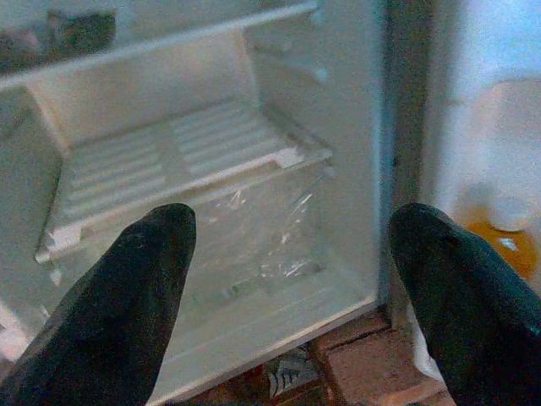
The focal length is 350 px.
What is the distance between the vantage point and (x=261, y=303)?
560 millimetres

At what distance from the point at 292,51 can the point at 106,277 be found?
440 mm

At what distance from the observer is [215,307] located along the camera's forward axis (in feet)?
1.82

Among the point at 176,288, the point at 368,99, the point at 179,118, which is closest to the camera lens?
the point at 176,288

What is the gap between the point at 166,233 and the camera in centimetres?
8.2

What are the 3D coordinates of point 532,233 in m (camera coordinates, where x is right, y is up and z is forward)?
(0.230, -0.027, 0.297)

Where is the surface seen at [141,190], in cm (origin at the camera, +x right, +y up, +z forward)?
(-15.6, 1.5, 41.5)

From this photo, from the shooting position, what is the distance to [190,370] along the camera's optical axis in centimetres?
50.1

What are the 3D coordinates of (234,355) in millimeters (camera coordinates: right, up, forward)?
(-53, -226, 506)

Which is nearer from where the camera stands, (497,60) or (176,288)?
(176,288)

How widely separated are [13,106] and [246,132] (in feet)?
0.97

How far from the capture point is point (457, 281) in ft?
0.23

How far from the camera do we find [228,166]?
0.42 metres

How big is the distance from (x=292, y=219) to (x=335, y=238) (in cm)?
9.4

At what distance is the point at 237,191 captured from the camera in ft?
1.45

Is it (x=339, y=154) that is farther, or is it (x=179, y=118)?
(x=179, y=118)

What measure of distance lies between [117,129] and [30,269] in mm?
286

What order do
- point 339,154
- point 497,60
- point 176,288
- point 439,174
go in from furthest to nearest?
point 339,154, point 439,174, point 497,60, point 176,288

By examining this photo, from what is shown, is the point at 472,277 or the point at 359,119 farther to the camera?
the point at 359,119

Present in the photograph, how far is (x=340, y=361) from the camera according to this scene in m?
0.52

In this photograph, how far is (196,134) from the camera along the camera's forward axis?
49.6cm

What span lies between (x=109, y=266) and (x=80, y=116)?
56.0 centimetres

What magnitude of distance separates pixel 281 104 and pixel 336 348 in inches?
15.44
